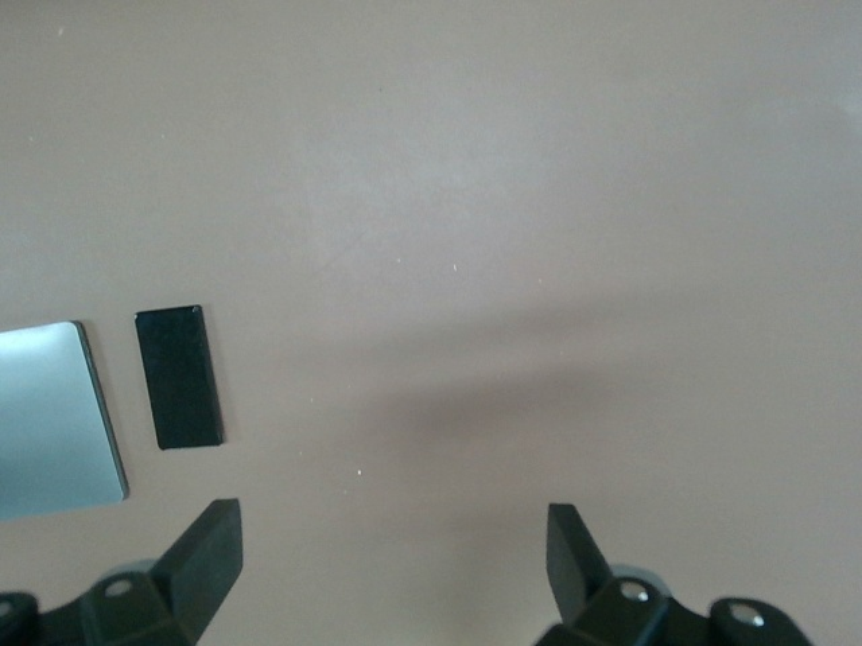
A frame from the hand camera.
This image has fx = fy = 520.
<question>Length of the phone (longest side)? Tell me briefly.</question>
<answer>My estimate is 15.8 cm.</answer>
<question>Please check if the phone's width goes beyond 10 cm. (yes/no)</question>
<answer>no</answer>
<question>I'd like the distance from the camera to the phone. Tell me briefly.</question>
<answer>Somewhere near 57.1 cm.</answer>
